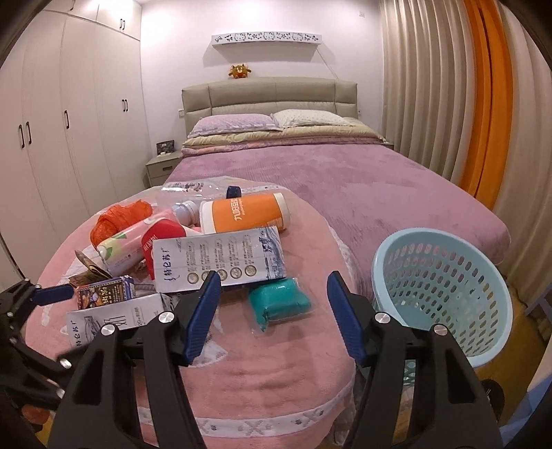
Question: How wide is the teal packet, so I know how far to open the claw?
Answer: 5.0 centimetres

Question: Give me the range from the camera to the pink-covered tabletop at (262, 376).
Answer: 14.7 centimetres

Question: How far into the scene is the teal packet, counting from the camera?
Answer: 18.7 centimetres

